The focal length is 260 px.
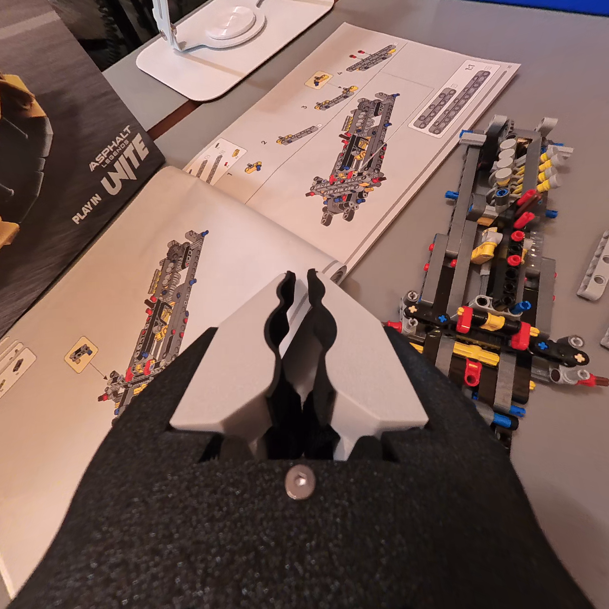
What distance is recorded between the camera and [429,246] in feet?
0.608

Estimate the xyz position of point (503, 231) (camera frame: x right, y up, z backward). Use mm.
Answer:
(119, 44, -152)

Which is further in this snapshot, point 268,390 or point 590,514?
point 590,514

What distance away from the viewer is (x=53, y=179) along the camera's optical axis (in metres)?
0.191

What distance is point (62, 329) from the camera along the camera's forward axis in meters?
0.202

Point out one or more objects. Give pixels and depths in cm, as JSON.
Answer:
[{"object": "partly built lego chassis", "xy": [494, 279], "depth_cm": 14.4}, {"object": "open instruction booklet", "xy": [263, 171], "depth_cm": 22.7}, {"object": "white stand", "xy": [230, 42], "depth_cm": 30.2}]

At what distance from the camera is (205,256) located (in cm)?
19.1

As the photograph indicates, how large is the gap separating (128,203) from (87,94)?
81 mm

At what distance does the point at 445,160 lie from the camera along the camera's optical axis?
20.9 cm

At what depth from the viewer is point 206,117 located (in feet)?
0.891

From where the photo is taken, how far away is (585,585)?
4.57 inches

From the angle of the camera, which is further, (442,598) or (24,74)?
(24,74)

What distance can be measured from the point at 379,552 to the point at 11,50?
0.287 m

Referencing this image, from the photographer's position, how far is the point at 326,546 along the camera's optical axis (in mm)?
42

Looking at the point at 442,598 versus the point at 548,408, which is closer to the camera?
the point at 442,598

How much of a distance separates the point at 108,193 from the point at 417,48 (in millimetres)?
332

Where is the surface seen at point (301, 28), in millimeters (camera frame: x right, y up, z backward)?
(-4, 324, -300)

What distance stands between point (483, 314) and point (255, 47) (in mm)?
379
